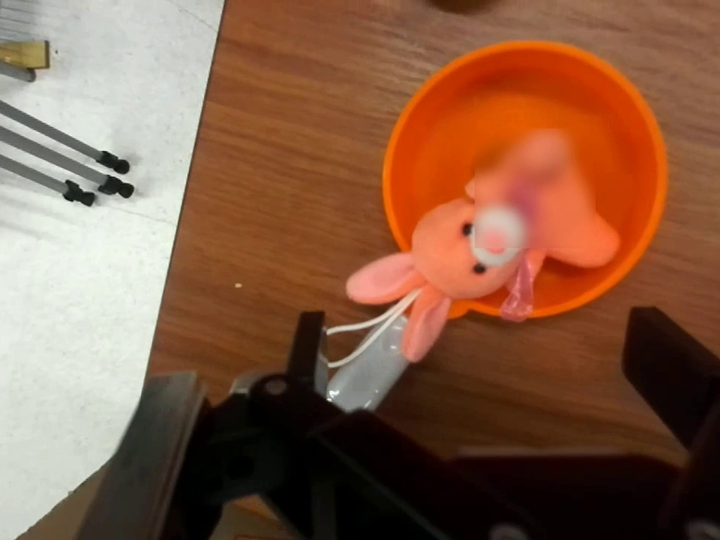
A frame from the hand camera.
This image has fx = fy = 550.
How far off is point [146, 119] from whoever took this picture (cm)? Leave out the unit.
107.1

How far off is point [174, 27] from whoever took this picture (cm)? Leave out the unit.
104.4

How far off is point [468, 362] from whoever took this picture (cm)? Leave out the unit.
21.9

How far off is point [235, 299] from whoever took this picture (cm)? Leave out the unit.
23.8

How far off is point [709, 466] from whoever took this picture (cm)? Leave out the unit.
8.1

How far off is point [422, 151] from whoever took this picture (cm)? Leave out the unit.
21.0

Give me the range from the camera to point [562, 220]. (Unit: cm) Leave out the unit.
17.7

